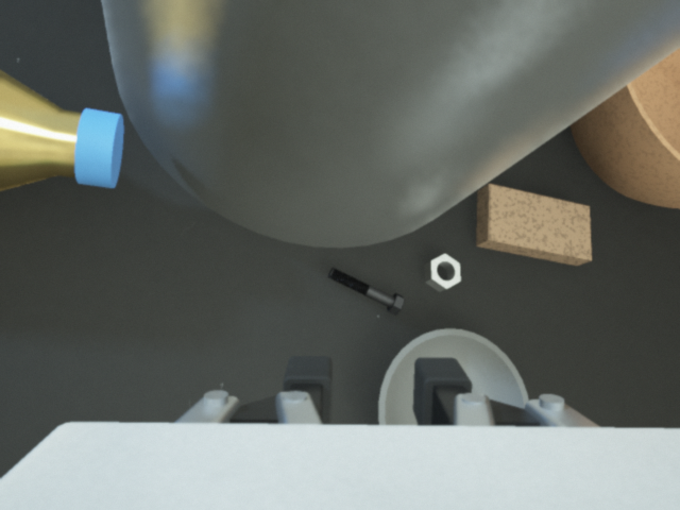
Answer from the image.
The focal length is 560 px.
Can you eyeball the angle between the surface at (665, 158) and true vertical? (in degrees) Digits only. 1
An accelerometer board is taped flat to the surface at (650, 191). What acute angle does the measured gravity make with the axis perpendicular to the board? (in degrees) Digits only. 72
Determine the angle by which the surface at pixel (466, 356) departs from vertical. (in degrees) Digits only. 47
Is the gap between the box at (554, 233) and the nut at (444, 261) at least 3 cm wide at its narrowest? no
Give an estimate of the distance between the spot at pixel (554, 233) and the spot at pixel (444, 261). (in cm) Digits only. 7
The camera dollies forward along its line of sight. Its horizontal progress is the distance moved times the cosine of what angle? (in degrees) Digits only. 67
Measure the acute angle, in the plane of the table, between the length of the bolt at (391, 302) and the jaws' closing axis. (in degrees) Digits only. 22
